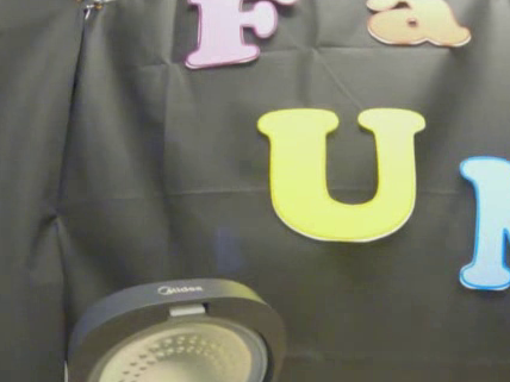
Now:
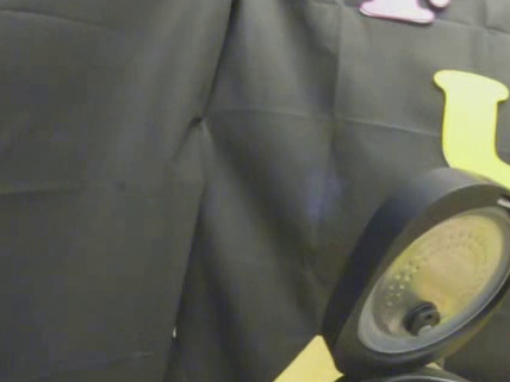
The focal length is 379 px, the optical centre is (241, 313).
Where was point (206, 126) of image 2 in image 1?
[61, 222]
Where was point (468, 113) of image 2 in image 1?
[295, 156]
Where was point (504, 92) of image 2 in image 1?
[333, 120]
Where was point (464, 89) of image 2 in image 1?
[288, 130]
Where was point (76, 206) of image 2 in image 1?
out of view
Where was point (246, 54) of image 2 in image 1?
[85, 139]
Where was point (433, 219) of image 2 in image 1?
[97, 351]
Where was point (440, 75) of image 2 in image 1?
[264, 120]
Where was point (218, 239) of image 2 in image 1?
hidden
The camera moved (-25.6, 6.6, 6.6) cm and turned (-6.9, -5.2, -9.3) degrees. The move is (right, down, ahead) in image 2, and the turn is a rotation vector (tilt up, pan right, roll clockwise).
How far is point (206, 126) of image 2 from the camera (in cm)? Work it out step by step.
In image 1: (61, 222)
Lens distortion: too large to triangulate
Depth ≈ 87.5 cm
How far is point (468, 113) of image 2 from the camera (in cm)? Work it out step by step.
In image 1: (295, 156)
Lens distortion: too large to triangulate
Depth ≈ 62.1 cm
